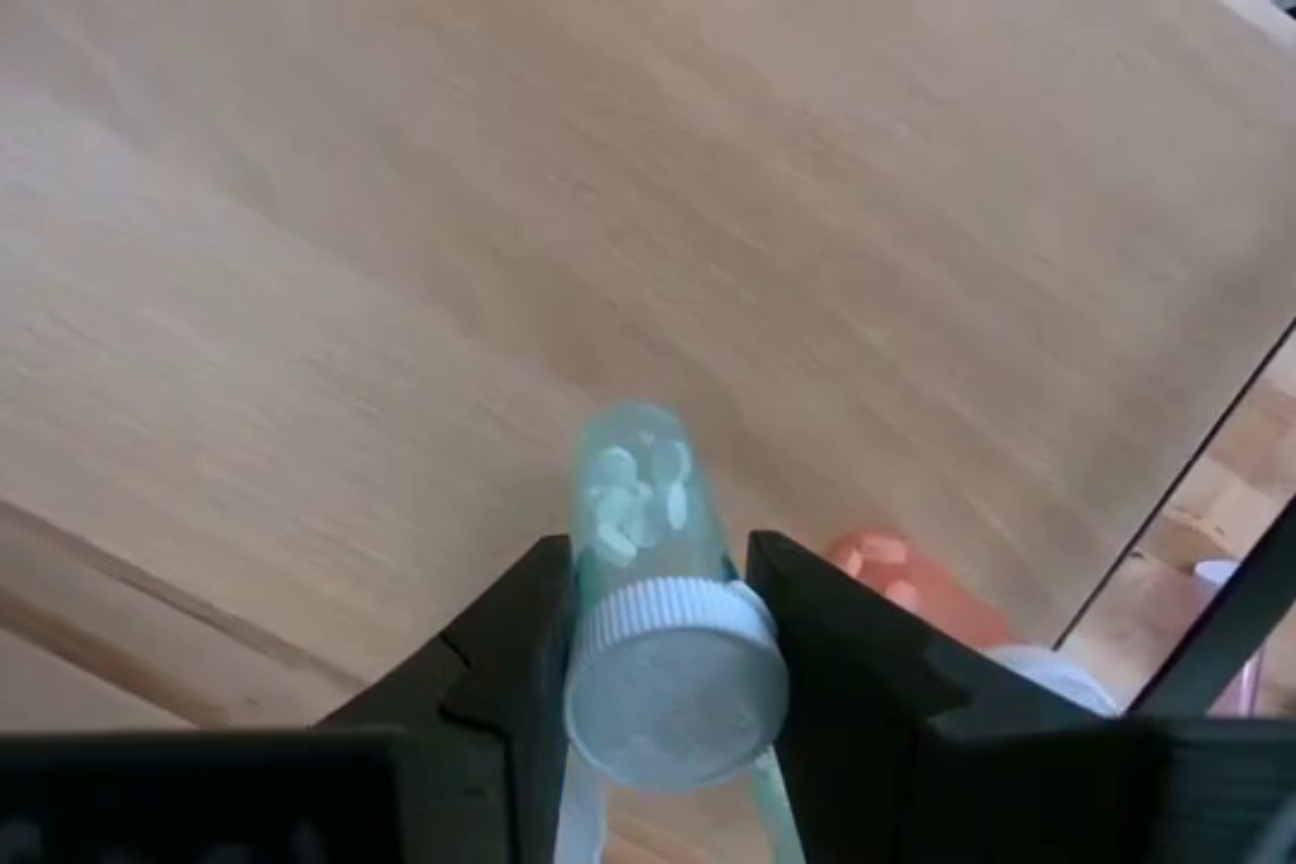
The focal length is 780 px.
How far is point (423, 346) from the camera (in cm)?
14.7
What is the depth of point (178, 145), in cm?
14.0
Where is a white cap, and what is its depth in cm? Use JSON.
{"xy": [678, 670], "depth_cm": 8.2}
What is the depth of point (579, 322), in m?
0.146
